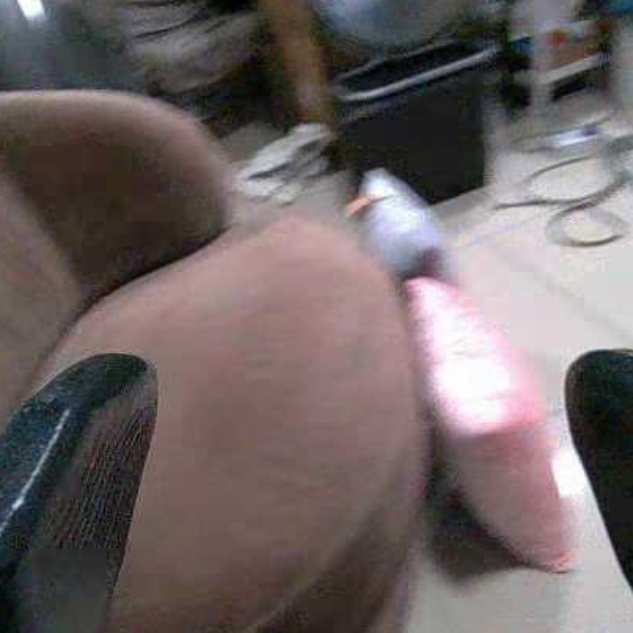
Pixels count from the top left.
Could you tell me how long the pillow @ (484, 401) is in the real world?

38.3 centimetres

Before I do anything, I need to know how wide the pillow @ (484, 401) is.

12.4 centimetres

What's the camera depth reading for the pillow @ (484, 401)?

68.3 centimetres

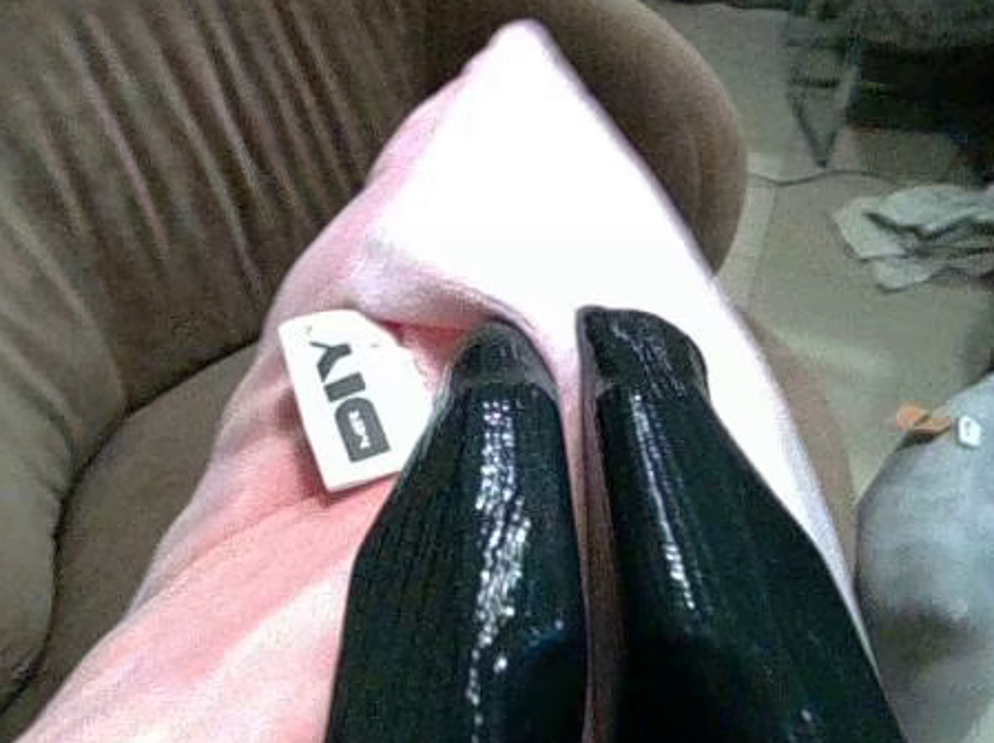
Before I do anything, I need to know how wide the white tag @ (361, 388) is.

1.8 centimetres

What's the camera depth reading for the white tag @ (361, 388)?

12.6 centimetres

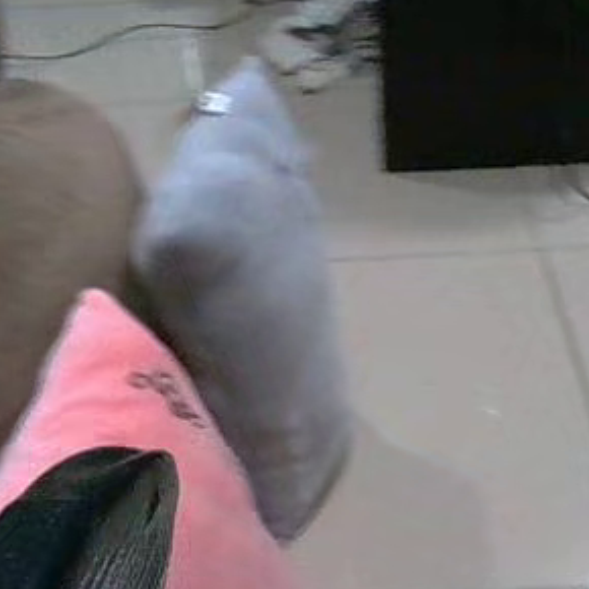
What's the camera depth reading for the pillow @ (230, 260)?

59.7 centimetres

